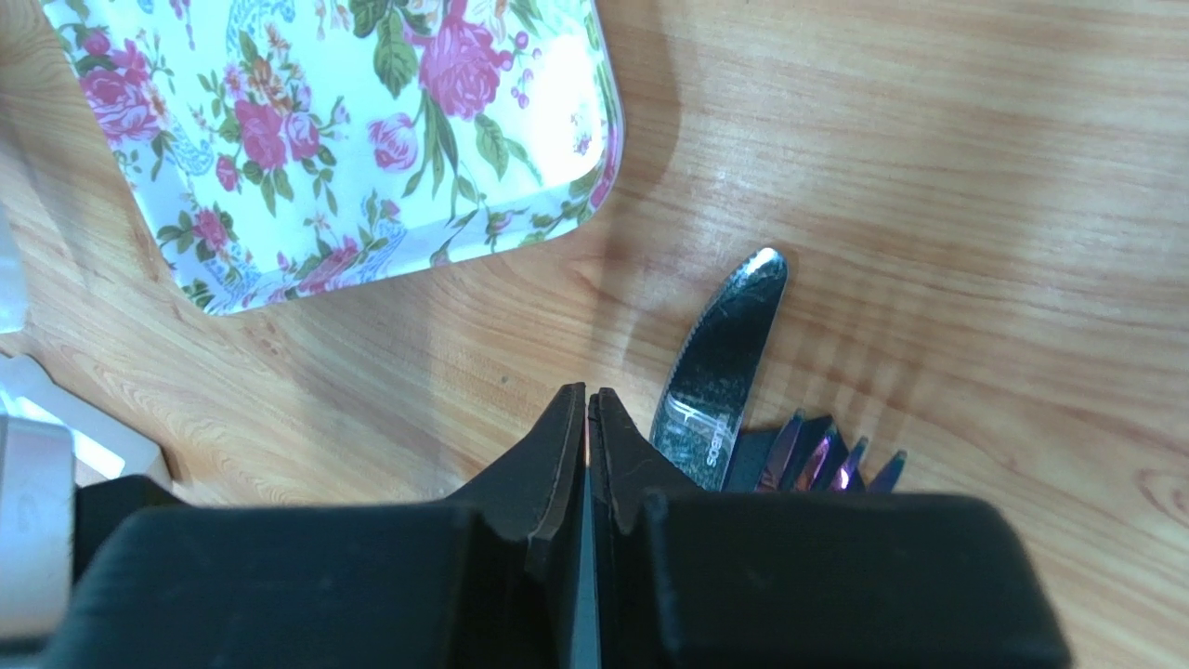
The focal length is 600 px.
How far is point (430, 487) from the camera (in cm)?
23.3
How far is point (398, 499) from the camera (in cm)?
24.8
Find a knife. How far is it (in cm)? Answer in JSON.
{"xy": [703, 398], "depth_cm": 15.1}
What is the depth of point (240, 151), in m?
0.210
